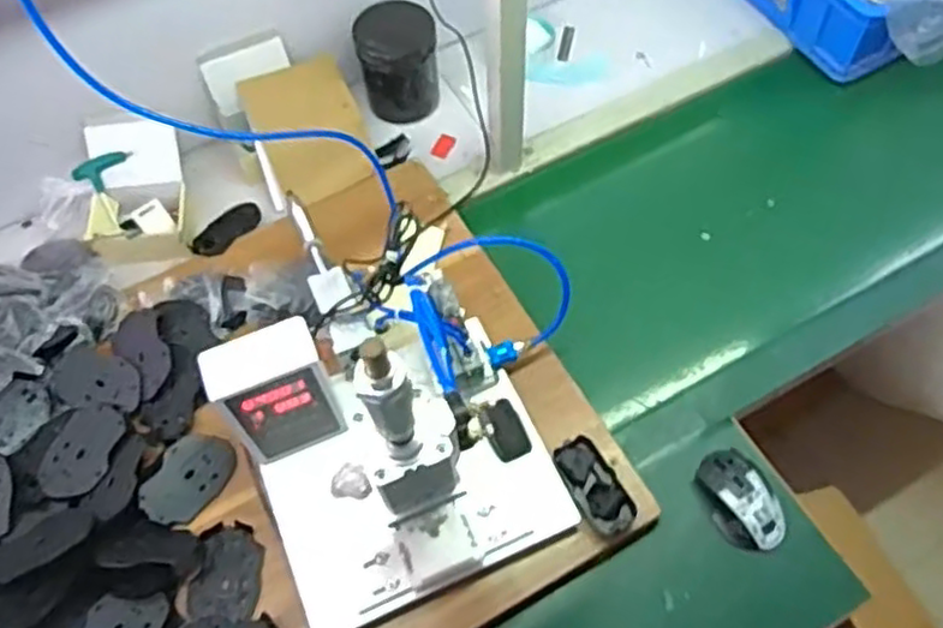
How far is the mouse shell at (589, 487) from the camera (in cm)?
89.7
